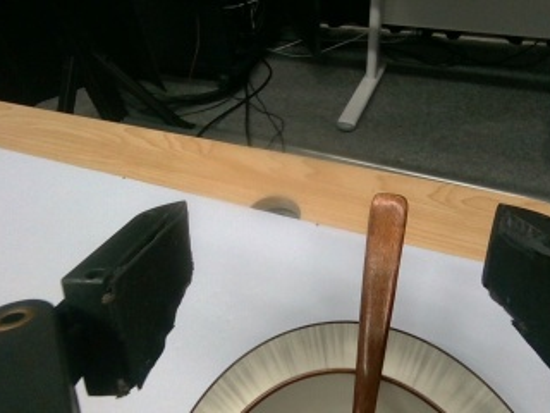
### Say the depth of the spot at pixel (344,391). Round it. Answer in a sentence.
From the look of it, the spot at pixel (344,391) is 16 cm from the camera.

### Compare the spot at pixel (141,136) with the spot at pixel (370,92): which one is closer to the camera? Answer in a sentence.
Of the spot at pixel (141,136) and the spot at pixel (370,92), the one in front from the camera's view is the spot at pixel (141,136).

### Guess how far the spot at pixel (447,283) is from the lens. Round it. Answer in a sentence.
Seen from the camera, the spot at pixel (447,283) lies at a depth of 26 cm.

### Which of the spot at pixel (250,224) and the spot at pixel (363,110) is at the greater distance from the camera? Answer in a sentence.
Between the spot at pixel (250,224) and the spot at pixel (363,110), the one lying at greater depth is the spot at pixel (363,110).

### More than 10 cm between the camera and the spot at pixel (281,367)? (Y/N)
Y

